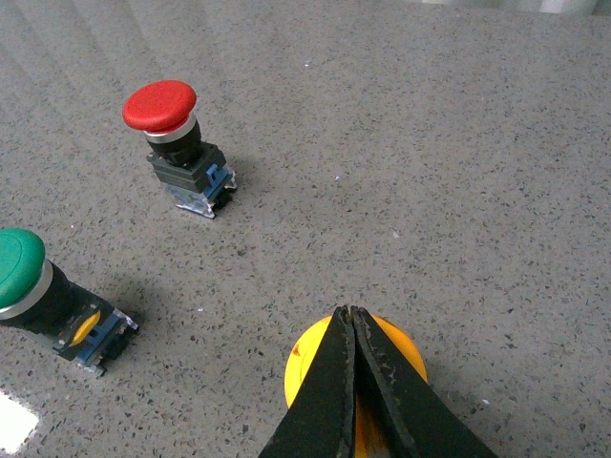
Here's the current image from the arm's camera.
1. Judging by the image, how wide do you think the red button at (158, 109) is (m)? Number only.
0.036
2. Which is closer: the green button at (22, 247), the red button at (158, 109)?
green button
3. I need the actual distance from the green button at (22, 247) to the red button at (158, 109), not the on-screen one. Measure in m. Number only.
0.089
